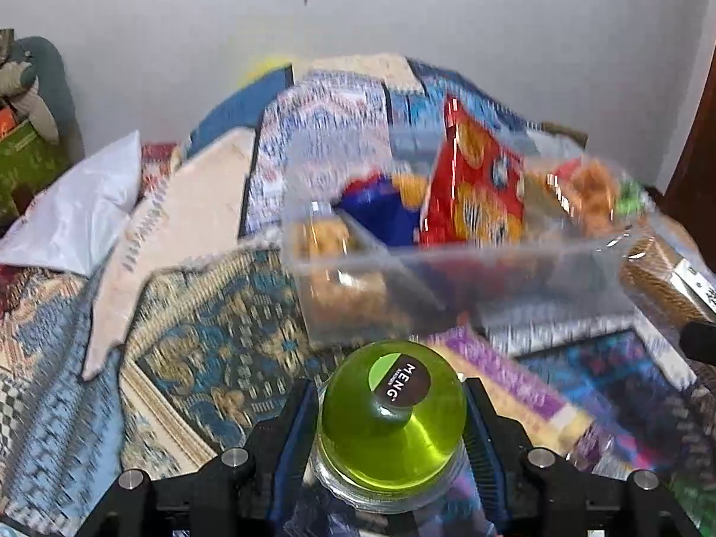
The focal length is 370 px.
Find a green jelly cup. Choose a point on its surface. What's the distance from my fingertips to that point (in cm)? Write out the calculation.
Where the fingertips would meet: at (389, 390), depth ≈ 13.1 cm
Green jelly cup: at (390, 422), depth ≈ 9.4 cm
Forward = object depth - fingertip depth = 9.4 - 13.1 = -3.7 cm
Right of the fingertips ≈ 0.0 cm
Down from the fingertips ≈ 0.0 cm
Distance = sqrt(forward^2 + right^2 + down^2) = sqrt((-3.7)^2 + 0.0^2 + 0.0^2) = 3.7 cm
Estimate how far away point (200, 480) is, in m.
0.065
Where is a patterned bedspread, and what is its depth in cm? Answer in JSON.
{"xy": [199, 327], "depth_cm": 21.8}
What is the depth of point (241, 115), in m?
0.449
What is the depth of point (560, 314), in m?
0.235
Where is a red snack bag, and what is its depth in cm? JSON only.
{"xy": [476, 190], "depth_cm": 20.4}
